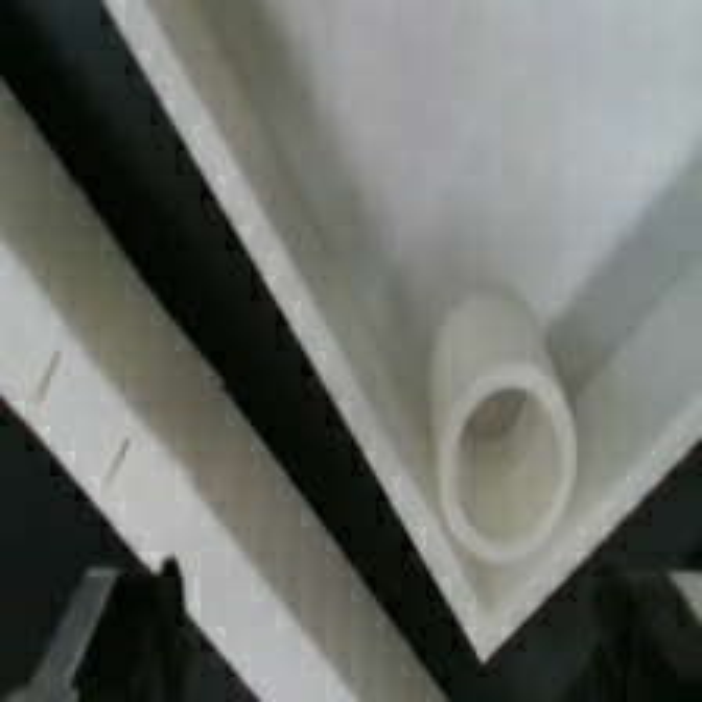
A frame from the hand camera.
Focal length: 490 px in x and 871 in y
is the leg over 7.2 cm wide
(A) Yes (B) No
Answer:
(B) No
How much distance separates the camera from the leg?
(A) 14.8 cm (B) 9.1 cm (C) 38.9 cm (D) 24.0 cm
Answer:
(A) 14.8 cm
